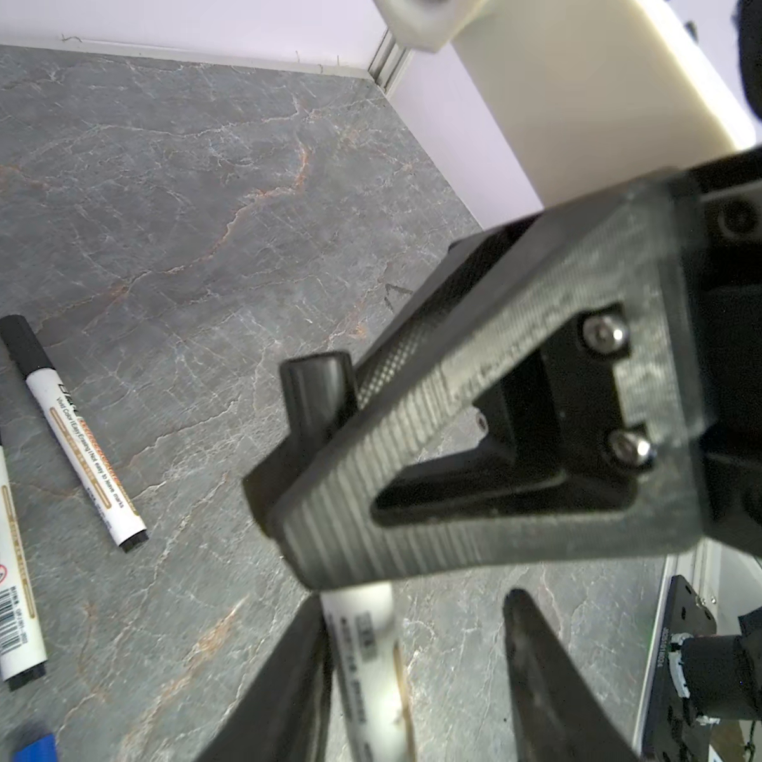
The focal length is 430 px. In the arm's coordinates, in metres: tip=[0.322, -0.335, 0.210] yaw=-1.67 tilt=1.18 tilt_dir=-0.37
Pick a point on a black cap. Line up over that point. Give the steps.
Black cap: at (315, 392)
Where the gripper would land: (210, 677)
Offset right in the picture: about -0.038 m (measured parallel to the ground, though from here the point appears right of the landing spot)
Offset up in the picture: about 0.025 m
Picture right, in the arm's axes = (cos(yaw), sin(yaw)) = (cos(-1.67), sin(-1.67)) = (-0.099, -0.995)
Picture up, in the arm's axes = (-sin(yaw), cos(yaw)) = (0.995, -0.099)
Move = offset right * picture right + offset up * picture up = -0.038 * (-0.099, -0.995) + 0.025 * (0.995, -0.099) = (0.029, 0.035) m
Target = tip + move = (0.322, -0.335) + (0.029, 0.035) = (0.351, -0.300) m
Distance to move = sqrt(0.029^2 + 0.035^2) = 0.045 m
Lined up already (within 0.02 m)? 0.045 >= 0.02, so no
